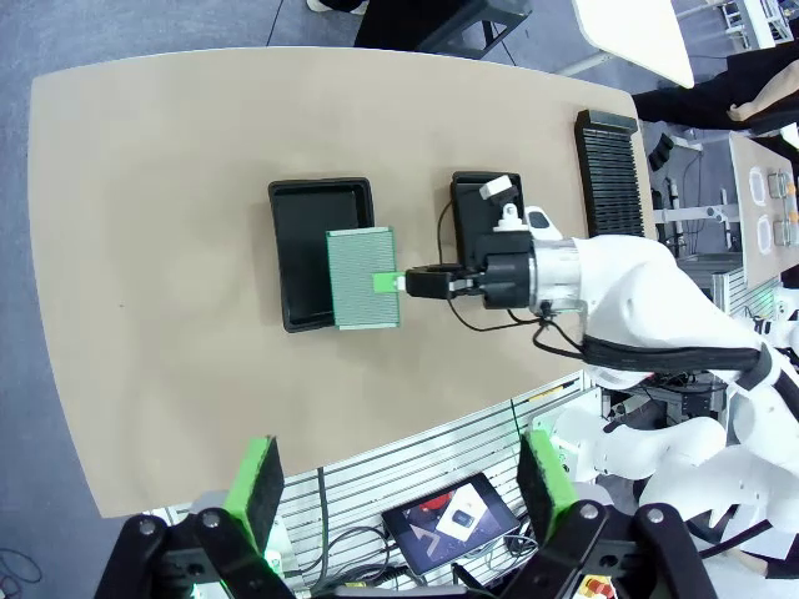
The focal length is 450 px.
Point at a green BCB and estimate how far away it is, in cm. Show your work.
Location: (362, 276)
Edge pixels: (362, 229), (369, 329)
Size in the image = sqrt((369 - 362)^2 + (329 - 229)^2) = 100 px
Real size: about 11.8 cm
Depth = focal length * real size / size in the image = 450 * 11.8 / 100 = 53.1 cm
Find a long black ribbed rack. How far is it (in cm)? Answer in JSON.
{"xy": [609, 169], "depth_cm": 83.5}
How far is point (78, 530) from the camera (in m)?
1.115
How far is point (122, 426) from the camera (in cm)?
48.4
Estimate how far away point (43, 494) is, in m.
1.059
